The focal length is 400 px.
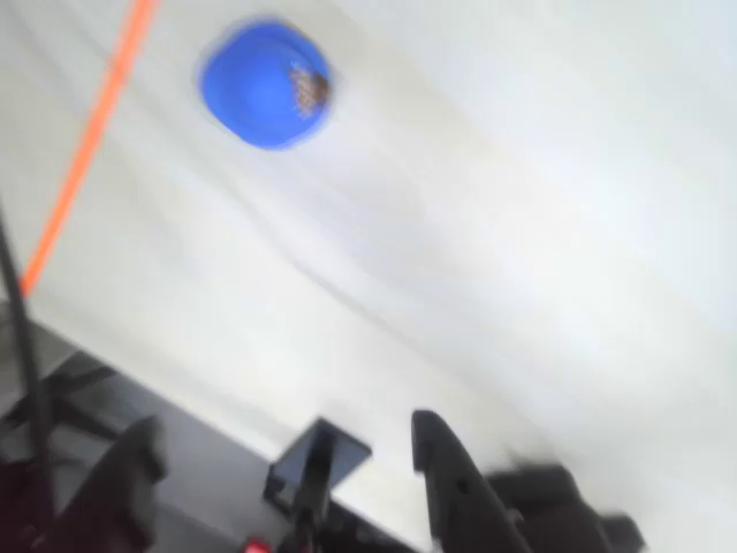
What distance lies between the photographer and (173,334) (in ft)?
0.816

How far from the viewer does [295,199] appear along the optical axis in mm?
218

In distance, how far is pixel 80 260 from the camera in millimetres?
244

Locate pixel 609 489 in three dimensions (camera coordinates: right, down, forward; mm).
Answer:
(168, 114, 245)

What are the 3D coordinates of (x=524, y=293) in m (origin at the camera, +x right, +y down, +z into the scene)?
(0.103, -0.005, 0.218)

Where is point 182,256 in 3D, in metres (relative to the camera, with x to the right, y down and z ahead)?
(-0.090, -0.027, 0.235)

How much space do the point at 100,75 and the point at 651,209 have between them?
289 mm

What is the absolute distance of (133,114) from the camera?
0.215m

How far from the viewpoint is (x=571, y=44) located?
0.595 feet

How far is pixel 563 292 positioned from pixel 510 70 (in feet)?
0.374

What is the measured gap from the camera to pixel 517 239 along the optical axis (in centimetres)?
21.0

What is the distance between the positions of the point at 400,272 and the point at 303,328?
2.60 inches

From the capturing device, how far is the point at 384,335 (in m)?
0.234

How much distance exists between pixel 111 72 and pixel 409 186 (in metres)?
0.167

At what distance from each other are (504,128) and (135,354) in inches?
9.78

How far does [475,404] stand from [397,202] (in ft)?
0.421

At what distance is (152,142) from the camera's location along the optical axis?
0.219 m

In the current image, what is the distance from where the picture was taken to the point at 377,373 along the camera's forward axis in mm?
240
